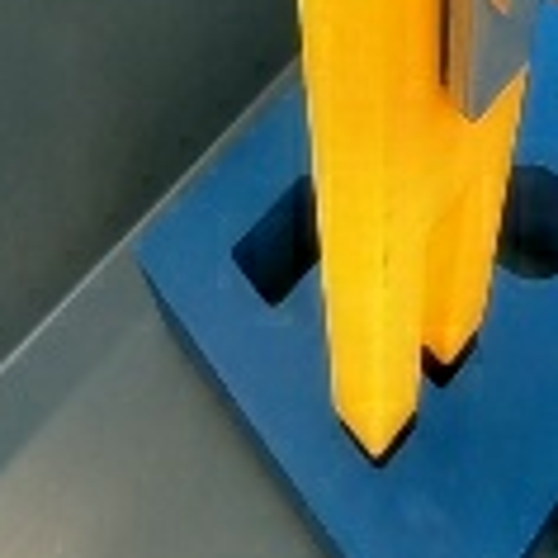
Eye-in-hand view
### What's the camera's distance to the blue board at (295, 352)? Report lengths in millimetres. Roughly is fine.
287

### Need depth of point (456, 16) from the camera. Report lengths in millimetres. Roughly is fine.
124

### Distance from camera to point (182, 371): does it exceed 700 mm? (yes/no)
no

